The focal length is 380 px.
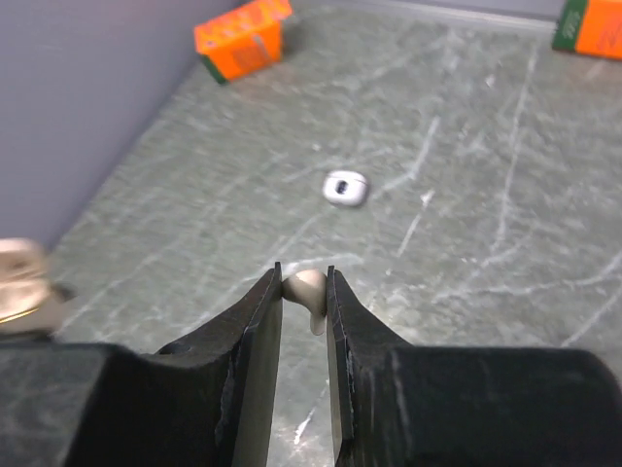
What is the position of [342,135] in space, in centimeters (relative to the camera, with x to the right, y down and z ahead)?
(3.5, -13.7, 54.8)

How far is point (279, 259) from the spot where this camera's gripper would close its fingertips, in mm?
350

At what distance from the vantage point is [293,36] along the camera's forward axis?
26.39 inches

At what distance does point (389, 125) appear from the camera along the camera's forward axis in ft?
1.75

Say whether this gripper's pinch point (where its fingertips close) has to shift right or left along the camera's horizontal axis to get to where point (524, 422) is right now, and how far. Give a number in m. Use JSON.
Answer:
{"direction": "right", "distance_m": 0.022}

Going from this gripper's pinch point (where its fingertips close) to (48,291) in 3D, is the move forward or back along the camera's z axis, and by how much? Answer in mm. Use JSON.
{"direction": "forward", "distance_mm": 41}

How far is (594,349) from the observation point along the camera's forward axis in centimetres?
36.0

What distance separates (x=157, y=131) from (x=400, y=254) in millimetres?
481

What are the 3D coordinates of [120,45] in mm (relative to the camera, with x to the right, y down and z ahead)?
(-325, -306, 623)

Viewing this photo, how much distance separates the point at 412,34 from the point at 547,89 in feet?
0.72

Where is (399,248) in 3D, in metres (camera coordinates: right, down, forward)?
(0.097, 0.020, 0.456)

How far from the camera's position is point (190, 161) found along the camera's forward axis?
2.023 feet

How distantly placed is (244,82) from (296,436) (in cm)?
54.8

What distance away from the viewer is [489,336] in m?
0.39

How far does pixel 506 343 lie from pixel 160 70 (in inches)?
27.79

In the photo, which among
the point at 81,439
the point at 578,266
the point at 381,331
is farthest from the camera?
the point at 578,266

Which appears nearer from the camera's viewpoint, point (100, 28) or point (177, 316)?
point (177, 316)

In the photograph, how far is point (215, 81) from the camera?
2.230ft

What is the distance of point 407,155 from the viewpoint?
506mm

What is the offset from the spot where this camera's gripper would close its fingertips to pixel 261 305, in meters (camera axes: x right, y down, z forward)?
(-0.010, 0.002, -0.043)

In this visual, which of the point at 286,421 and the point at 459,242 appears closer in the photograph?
the point at 286,421

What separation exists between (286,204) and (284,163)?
69 millimetres

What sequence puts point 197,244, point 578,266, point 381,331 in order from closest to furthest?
point 381,331 < point 578,266 < point 197,244

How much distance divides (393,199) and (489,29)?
30.7 cm

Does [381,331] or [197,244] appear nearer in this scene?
[381,331]

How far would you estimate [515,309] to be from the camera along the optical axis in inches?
15.48

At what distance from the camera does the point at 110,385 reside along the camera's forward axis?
0.105 ft
